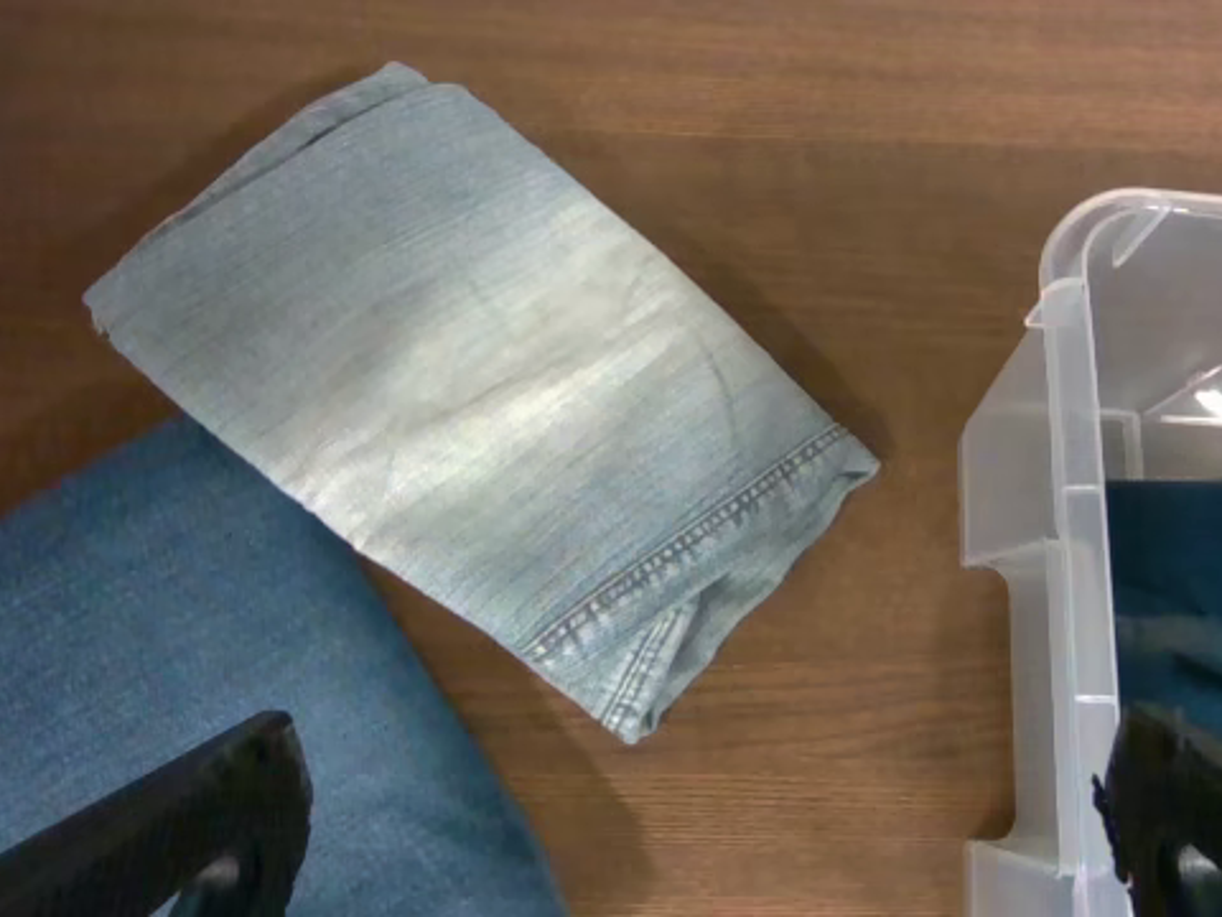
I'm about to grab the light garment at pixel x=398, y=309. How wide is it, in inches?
6.5 inches

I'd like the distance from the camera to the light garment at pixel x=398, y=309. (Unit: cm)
30.1 centimeters

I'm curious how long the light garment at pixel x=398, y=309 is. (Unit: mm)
251 millimeters

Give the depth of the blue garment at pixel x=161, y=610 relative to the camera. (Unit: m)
0.269 meters

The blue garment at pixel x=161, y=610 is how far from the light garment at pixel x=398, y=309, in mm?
128 millimeters

